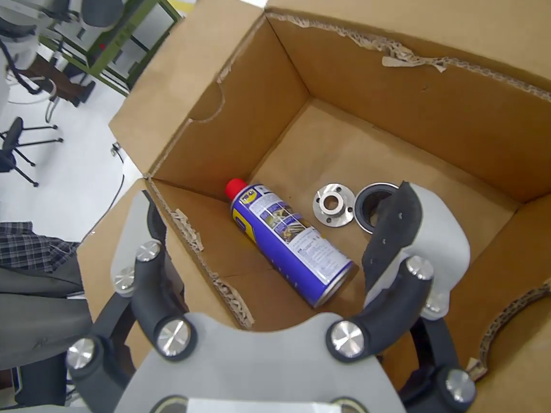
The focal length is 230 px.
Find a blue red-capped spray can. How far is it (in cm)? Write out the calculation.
Location: (289, 243)
Opposite edges: (265, 256), (300, 217)
Apparent size = √((300 − 265)² + (256 − 217)²) = 52 px
True size ≈ 6.2 cm
Distance = focal length × true size ÷ apparent size = 230 × 6.2 ÷ 52 = 27.4 cm
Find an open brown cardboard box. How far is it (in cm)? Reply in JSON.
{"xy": [404, 94], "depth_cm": 20.0}
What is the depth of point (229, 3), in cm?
26.0
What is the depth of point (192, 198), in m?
0.285
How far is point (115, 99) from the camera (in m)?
2.125
